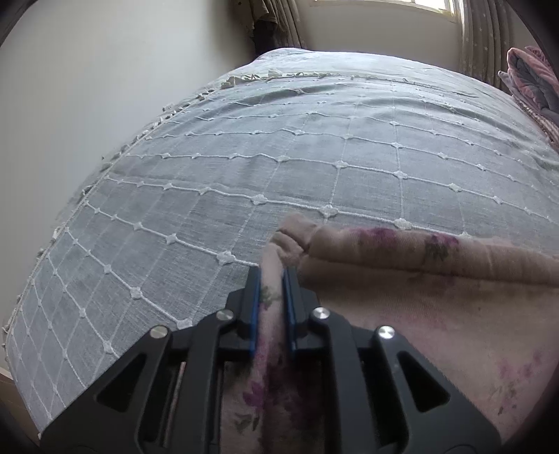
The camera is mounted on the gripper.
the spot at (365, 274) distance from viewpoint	123 millimeters
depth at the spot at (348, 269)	125 millimeters
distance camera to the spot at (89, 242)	229 millimeters
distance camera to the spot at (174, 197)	248 millimeters
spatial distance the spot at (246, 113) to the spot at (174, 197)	236 millimeters
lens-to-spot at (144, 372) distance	43 millimeters
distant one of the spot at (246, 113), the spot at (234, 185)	the spot at (246, 113)
